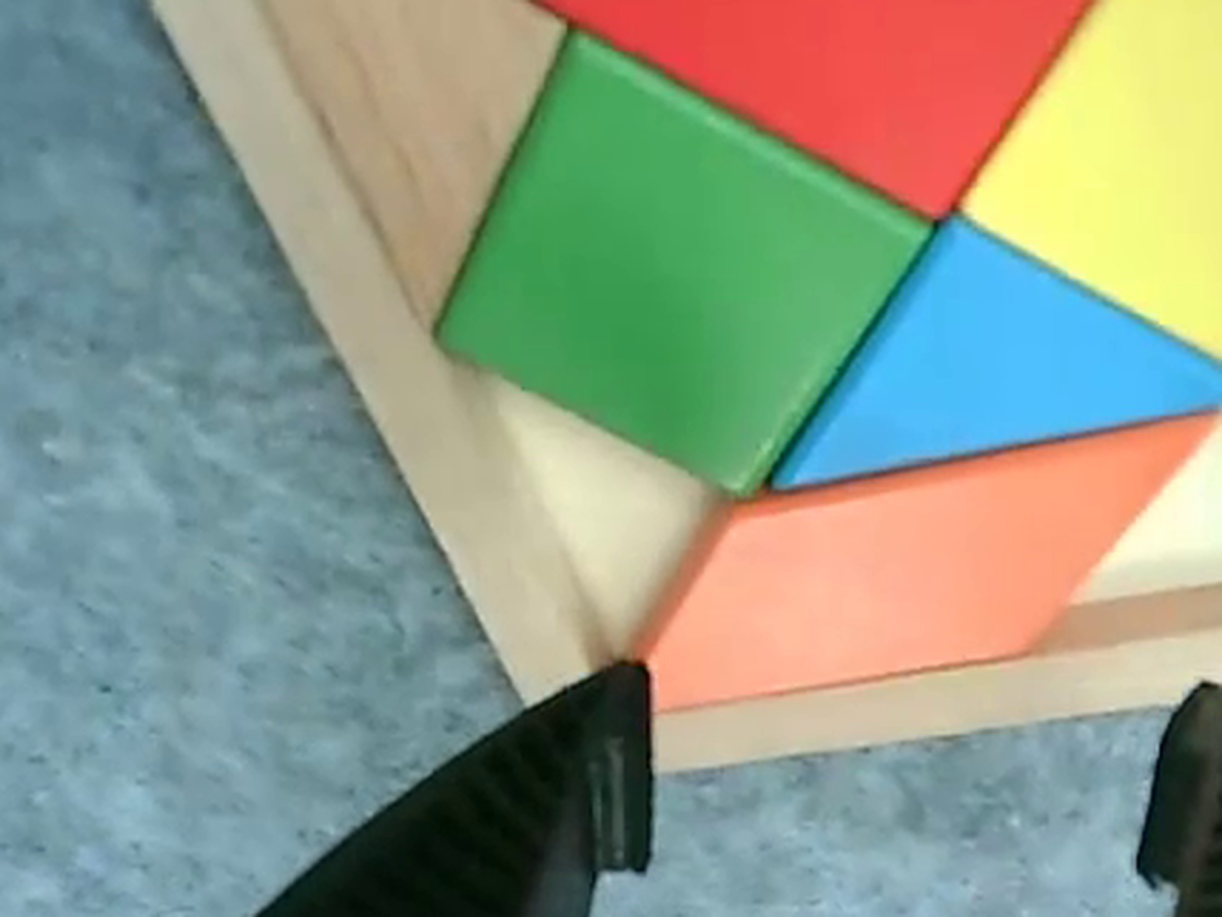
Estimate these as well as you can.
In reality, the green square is 3.6 cm wide.
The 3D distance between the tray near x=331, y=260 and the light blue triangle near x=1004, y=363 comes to 6.6 cm.
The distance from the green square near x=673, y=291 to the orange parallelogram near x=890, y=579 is 4.0 cm.
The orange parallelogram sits 13.7 cm from the camera.
